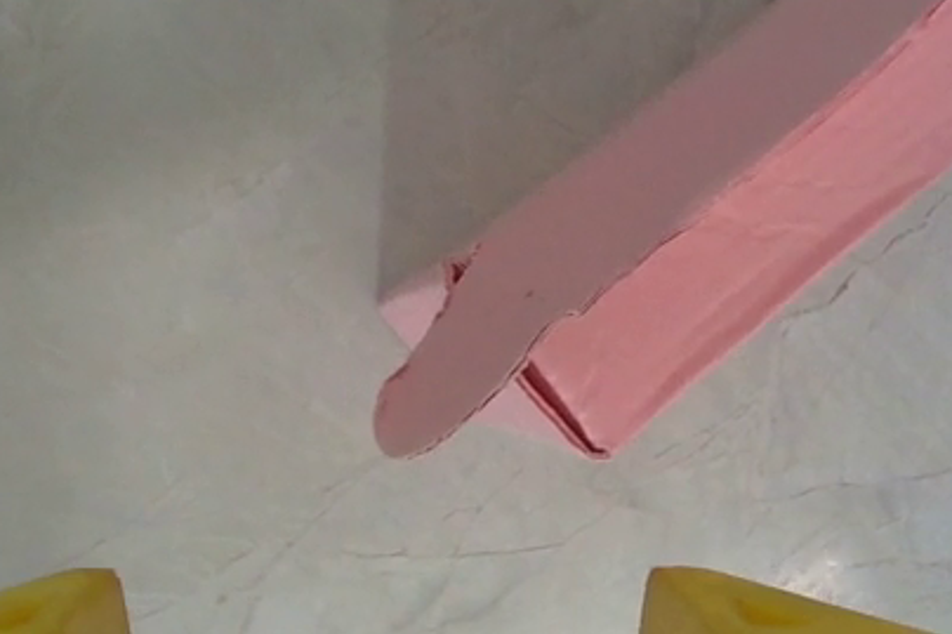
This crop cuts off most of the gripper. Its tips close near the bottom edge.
Question: In the wrist camera image, what side-to-side and up-down translation aligns the tool tip with the paper box at pixel <554, 288>? Measure in centimetres. Format: JSON Positive means left and up.
Answer: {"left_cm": -2.5, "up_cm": 1.3}

Question: Compute the distance along the gripper's forward axis from the finger tips to the paper box at pixel <554, 288>. Measure in centimetres. Format: JSON
Answer: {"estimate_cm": 4.8}

